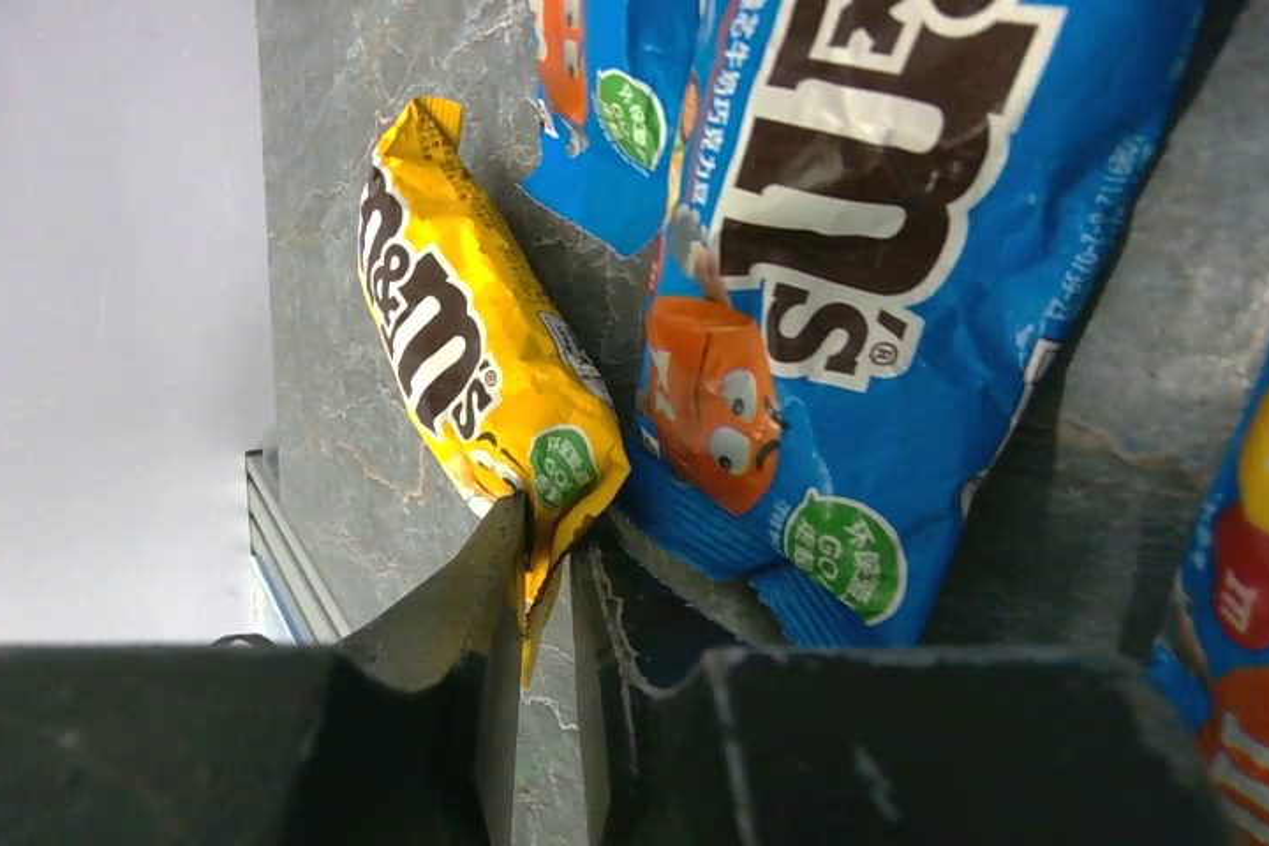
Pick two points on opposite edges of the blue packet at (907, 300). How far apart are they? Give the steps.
True span ≈ 4.7 cm
Edge pixels: (664, 246), (1064, 336)
Span in pixels = √((1064 - 664)² + (336 - 246)²) = 410 px
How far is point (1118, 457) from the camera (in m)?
0.081
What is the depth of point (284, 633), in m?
0.477
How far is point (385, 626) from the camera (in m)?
0.085
